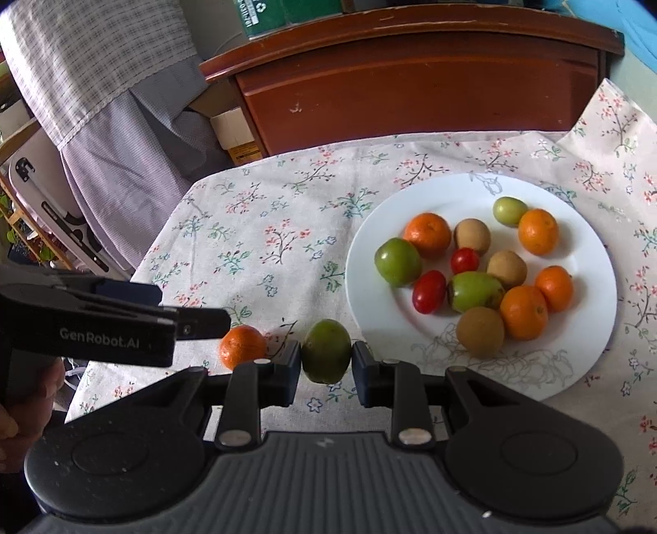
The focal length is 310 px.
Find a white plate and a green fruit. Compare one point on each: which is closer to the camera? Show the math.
White plate: pixel (539, 368), depth ≈ 13.5 cm
Green fruit: pixel (398, 260), depth ≈ 18.9 cm
Comparison: 13.5 < 18.9
Closer to the camera: white plate
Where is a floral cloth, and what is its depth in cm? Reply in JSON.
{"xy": [256, 242], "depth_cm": 29.3}
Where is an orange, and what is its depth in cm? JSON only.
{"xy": [523, 308], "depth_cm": 14.1}
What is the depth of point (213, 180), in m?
0.396
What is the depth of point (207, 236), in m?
0.326
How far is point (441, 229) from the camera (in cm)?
19.5
